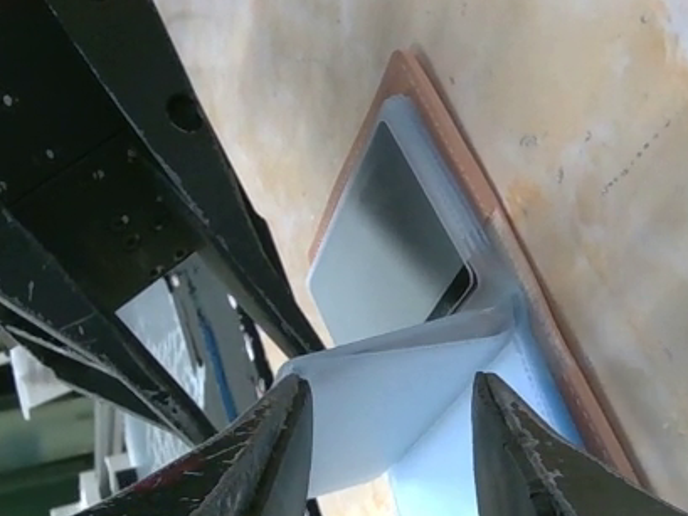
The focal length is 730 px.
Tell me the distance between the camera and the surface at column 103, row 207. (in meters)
~0.202 m.
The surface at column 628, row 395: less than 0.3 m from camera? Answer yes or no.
Yes.
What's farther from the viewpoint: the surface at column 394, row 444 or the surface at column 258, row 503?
The surface at column 394, row 444.
